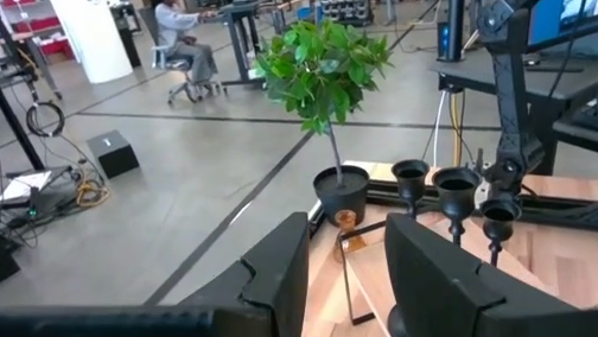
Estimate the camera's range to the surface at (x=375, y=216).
0.85 m.

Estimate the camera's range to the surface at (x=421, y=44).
5.35 m.

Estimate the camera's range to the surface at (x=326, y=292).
0.67 m.

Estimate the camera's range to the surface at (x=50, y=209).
2.88 m.

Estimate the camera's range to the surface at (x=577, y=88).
0.92 m.

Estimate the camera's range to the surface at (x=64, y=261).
2.37 m.

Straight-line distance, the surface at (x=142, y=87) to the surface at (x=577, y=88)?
5.61 m.

